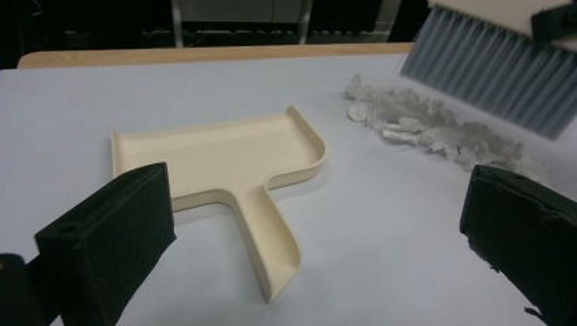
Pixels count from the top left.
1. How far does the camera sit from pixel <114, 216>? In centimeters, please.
6.4 cm
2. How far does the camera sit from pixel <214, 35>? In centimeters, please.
203.0 cm
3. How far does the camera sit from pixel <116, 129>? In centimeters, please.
27.3 cm
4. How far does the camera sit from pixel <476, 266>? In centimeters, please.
21.8 cm
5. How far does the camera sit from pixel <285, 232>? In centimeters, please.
21.1 cm
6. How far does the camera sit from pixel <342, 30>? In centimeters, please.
253.0 cm
